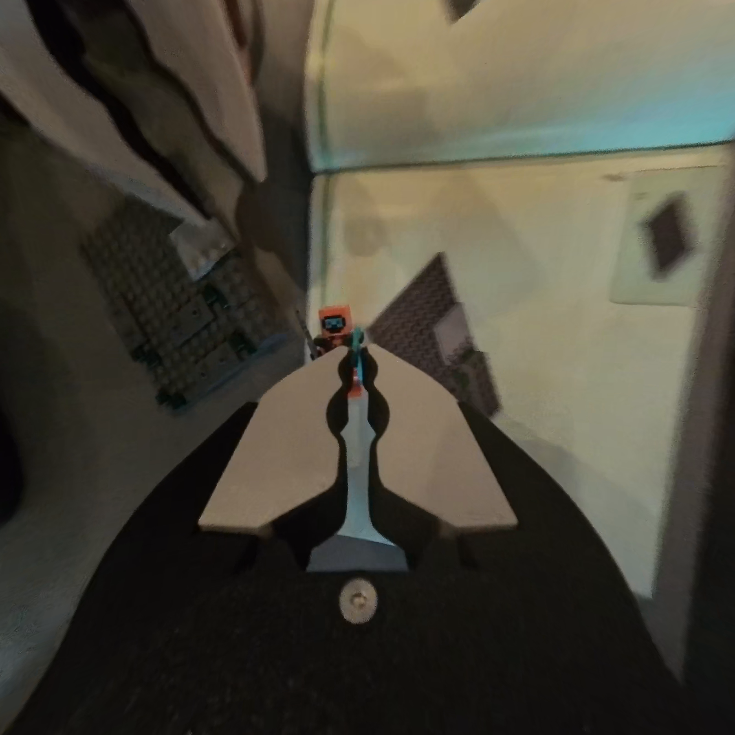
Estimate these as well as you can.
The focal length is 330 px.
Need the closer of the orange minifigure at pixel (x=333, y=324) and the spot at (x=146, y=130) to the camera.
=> The orange minifigure at pixel (x=333, y=324)
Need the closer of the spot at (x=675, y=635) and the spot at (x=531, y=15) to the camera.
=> The spot at (x=531, y=15)
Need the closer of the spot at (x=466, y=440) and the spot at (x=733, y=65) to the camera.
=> The spot at (x=466, y=440)
